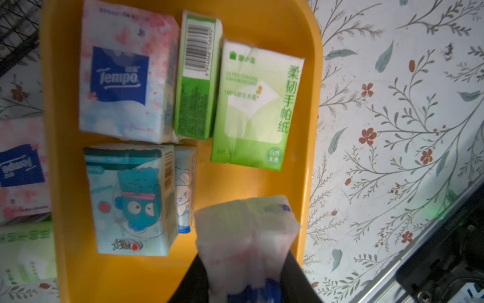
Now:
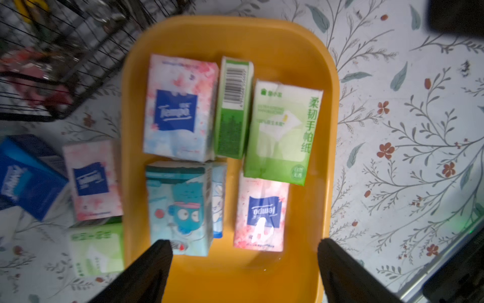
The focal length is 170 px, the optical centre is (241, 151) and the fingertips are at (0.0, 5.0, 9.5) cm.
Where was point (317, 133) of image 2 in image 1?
[296, 110]
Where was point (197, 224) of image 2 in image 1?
[152, 218]
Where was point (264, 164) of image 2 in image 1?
[234, 146]
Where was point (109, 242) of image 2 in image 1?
[47, 242]
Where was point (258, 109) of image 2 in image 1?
[226, 78]
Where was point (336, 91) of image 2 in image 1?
[319, 61]
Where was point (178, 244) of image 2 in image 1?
[130, 243]
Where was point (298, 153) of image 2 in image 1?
[274, 133]
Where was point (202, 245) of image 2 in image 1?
[161, 243]
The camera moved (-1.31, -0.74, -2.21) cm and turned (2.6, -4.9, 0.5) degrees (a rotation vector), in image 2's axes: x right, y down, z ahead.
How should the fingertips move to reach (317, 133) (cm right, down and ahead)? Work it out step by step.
Match in image 1: (296, 110)
Lens distortion: small, but non-square pixels can throw off triangulation
Estimated depth ≈ 13.6 cm
Right of the camera = (x - centre x) * depth / focal length = (317 - 241) * 13.6 / 170 = 6.1 cm
Down from the camera = (y - centre y) * depth / focal length = (133 - 151) * 13.6 / 170 = -1.4 cm
From the fingertips = (right, down, depth) - fingertips = (6.1, -1.4, 13.6) - (0.0, 5.0, 9.5) = (6.1, -6.4, 4.1) cm
Would the fingertips close on that exact spot? no
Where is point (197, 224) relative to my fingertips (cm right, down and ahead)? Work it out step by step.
Match in image 1: (152, 218)
Lens distortion: small
Without the rotation = (152, 218) rotated by (-2.6, 4.9, -0.5) degrees = (169, 225)
Parallax in x = 169 - 197 = -28 px
Pixels from centre = 169 - 241 = -72 px
Depth = (focal length * move right - pixels from centre * move ahead) / parallax = (170 * (-1.31) - (-72) * (-2.21)) / (-28) = (-222.7 - 159.12) / (-28) = -381.82 / (-28) = 13.6 cm
Right of the camera ≈ -3.5 cm
Down from the camera ≈ 5.5 cm
From the fingertips = (right, down, depth) - fingertips = (-3.5, 5.5, 13.6) - (0.0, 5.0, 9.5) = (-3.5, 0.5, 4.1) cm
Would the fingertips close on that exact spot? no
